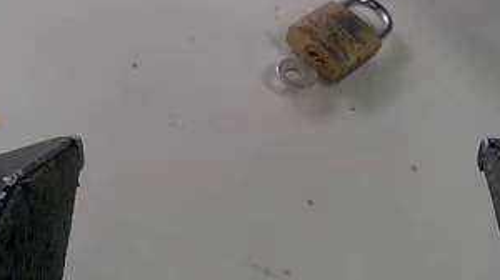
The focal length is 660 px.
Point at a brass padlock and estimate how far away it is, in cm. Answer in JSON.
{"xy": [330, 40], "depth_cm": 20.7}
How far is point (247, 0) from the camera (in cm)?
22.0
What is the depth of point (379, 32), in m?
0.22
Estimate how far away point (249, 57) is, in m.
0.20
